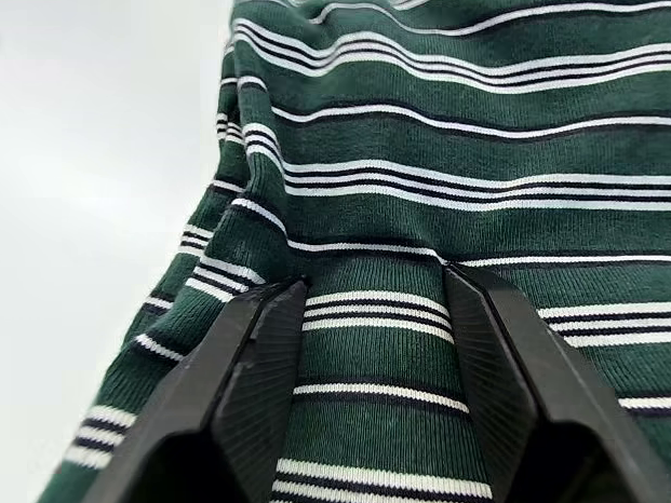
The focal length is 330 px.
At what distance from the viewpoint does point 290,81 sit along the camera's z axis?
0.390 feet

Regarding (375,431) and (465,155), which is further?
(465,155)

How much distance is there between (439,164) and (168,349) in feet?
0.307

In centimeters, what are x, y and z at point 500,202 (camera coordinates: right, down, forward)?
(5.2, -1.5, 10.1)

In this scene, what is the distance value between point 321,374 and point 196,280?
0.041m

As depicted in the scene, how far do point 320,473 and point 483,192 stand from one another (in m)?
0.091

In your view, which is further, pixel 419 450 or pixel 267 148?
pixel 267 148

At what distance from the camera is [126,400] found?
0.237ft

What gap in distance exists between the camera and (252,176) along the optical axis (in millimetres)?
96

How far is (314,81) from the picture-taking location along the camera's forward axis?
0.392ft

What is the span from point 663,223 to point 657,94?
0.043 m

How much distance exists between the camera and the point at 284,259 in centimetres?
9.8

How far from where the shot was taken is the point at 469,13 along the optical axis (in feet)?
0.390

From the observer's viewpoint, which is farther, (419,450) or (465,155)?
(465,155)

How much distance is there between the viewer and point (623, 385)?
0.070 metres

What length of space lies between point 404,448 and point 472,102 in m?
0.108

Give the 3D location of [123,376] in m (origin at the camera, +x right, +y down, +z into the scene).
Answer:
(-0.047, 0.028, 0.075)

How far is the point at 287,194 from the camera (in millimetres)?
105

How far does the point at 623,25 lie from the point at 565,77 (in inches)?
1.10

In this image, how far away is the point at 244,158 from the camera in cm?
11.0

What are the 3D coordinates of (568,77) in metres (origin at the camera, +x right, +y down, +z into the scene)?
(0.080, -0.060, 0.111)
